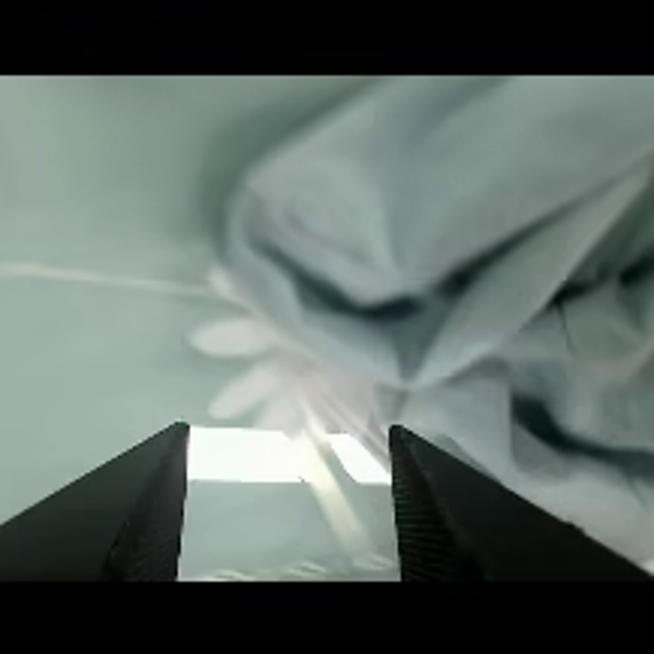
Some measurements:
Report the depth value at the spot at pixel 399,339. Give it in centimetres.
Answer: Roughly 26.7 cm.
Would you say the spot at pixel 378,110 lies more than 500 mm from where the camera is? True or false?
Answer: false
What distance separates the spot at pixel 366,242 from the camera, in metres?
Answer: Approximately 0.243 m.
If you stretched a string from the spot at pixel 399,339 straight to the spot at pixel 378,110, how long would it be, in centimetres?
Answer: roughly 8.2 cm
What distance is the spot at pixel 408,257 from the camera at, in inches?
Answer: I'd say 9.9 in.
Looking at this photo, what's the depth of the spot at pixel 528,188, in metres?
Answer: Roughly 0.266 m.
